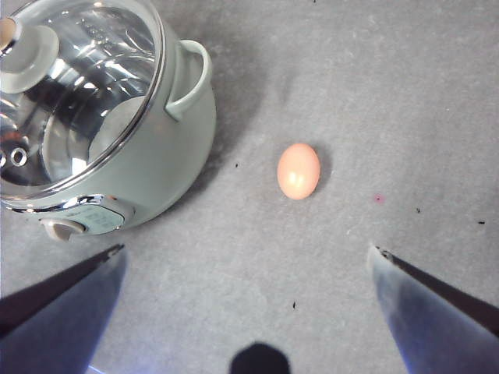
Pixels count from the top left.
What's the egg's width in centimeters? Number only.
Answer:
4
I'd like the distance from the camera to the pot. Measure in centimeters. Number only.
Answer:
44
